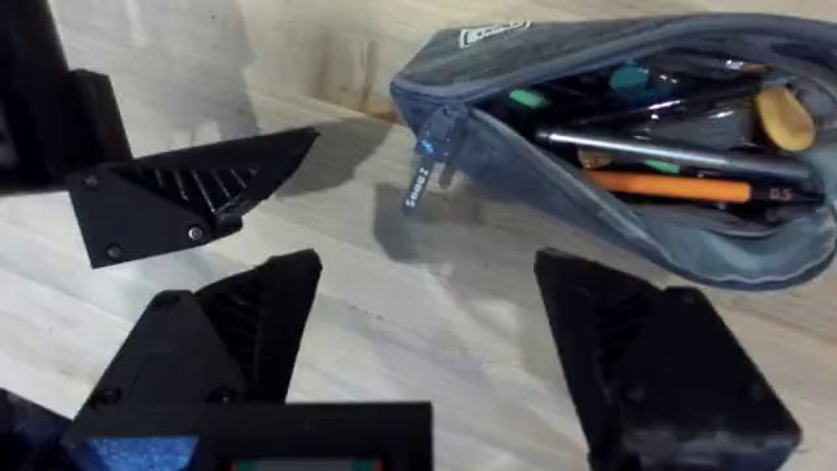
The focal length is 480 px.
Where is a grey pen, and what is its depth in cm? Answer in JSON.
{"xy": [774, 168], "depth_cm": 23.7}
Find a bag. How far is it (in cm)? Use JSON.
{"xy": [725, 250], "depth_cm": 22.1}
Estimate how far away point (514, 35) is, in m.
0.231
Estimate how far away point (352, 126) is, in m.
0.322
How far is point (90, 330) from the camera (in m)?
0.423
